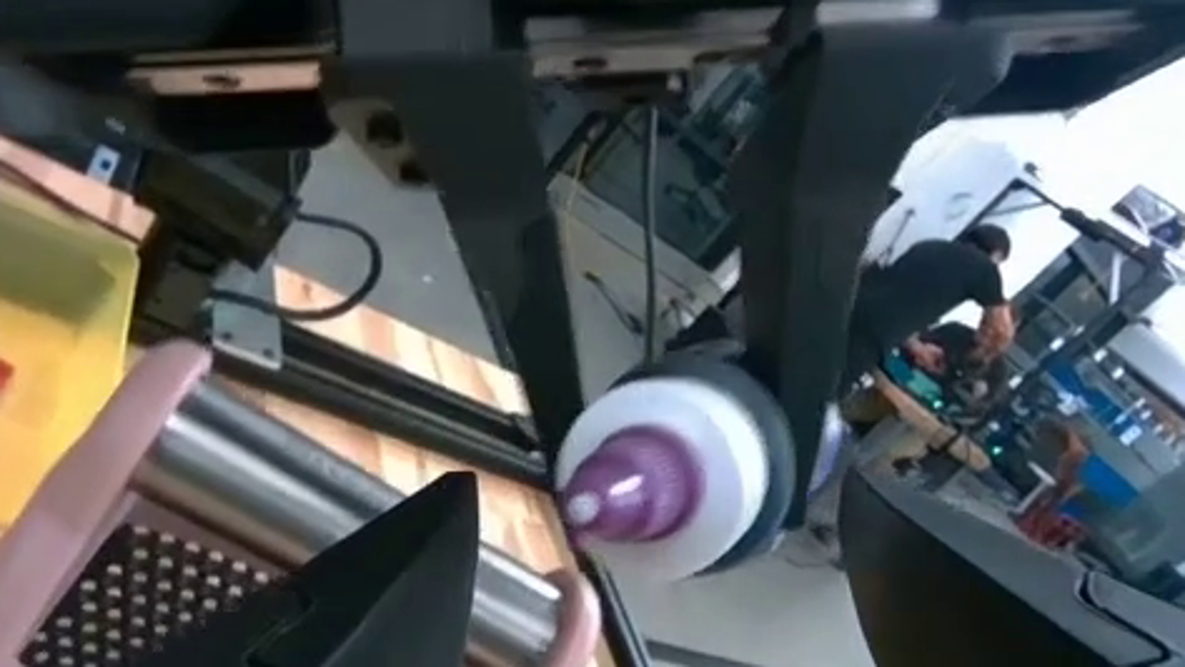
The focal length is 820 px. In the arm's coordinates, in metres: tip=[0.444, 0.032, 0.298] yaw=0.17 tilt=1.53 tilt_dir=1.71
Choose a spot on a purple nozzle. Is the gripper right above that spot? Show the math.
Purple nozzle: pixel (620, 492)
Spot straight below the gripper: (682, 514)
Offset right in the picture ≈ -0.013 m
Offset up in the picture ≈ -0.008 m, after correcting for the viewing angle (in raw pixels, the point is above the landing spot)
Picture right, in the arm's axes = (cos(yaw), sin(yaw)) = (cos(0.17), sin(0.17)) = (0.986, 0.169)
Picture up, in the arm's axes = (-sin(yaw), cos(yaw)) = (-0.169, 0.986)
Move = offset right × picture right + offset up × picture up = -0.013 × (0.986, 0.169) + (-0.008) × (-0.169, 0.986) = (-0.011, -0.010) m
Goal = tip + move = (0.444, 0.032) + (-0.011, -0.010) = (0.433, 0.022) m
Distance to move = √((-0.011)² + (-0.010)²) = 0.015 m
Lined up (within 0.02 m)? 0.015 < 0.02, so yes
